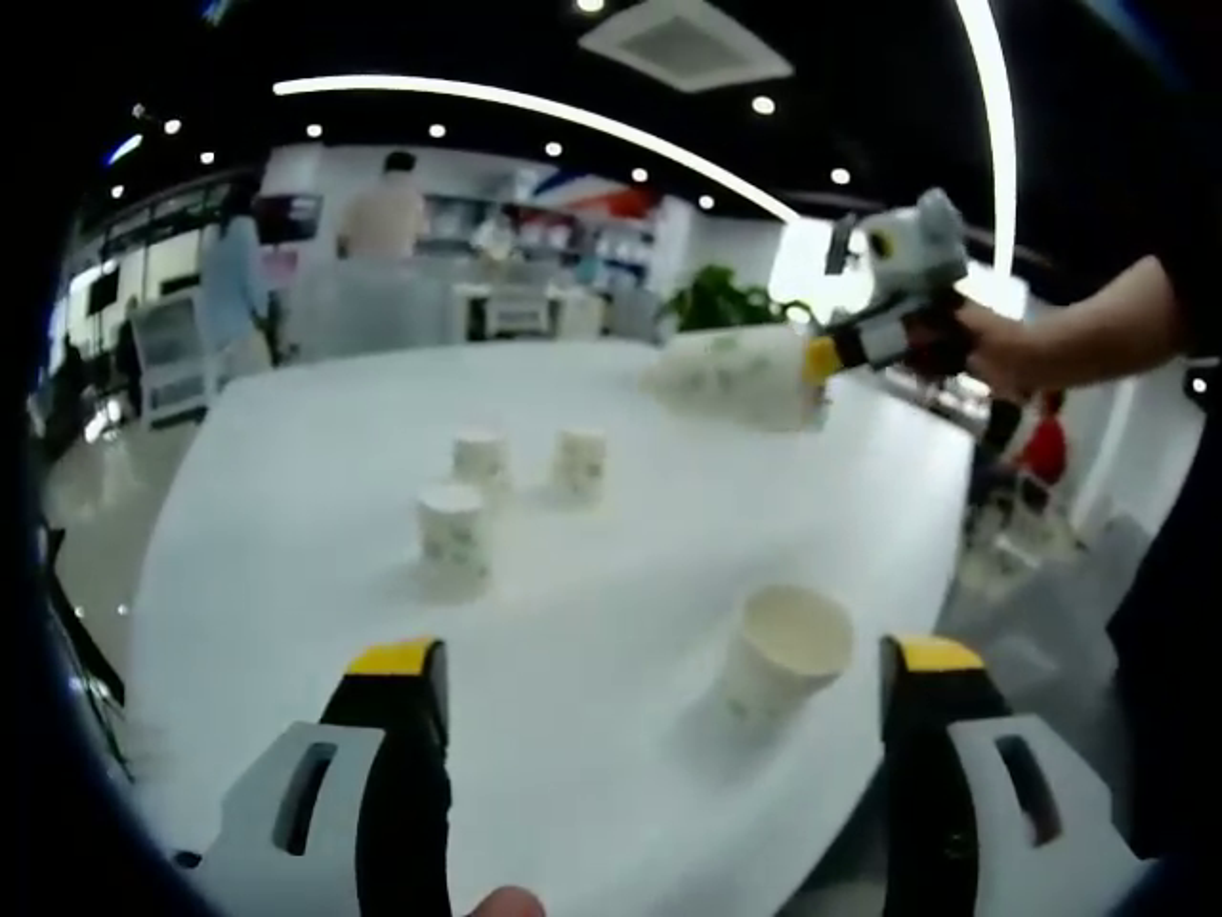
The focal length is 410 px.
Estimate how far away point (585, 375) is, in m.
0.91
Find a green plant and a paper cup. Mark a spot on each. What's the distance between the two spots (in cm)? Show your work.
Green plant: pixel (711, 304), depth ≈ 76.8 cm
Paper cup: pixel (579, 467), depth ≈ 41.2 cm
Offset across the image ≈ 38.1 cm
Depth offset = 76.8 - 41.2 = 35.6 cm
Straight-line distance = √(offset across the image² + depth offset²) = √(38.1² + 35.6²) = 52.1 cm
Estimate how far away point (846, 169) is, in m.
3.19
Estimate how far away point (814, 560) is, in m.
0.43
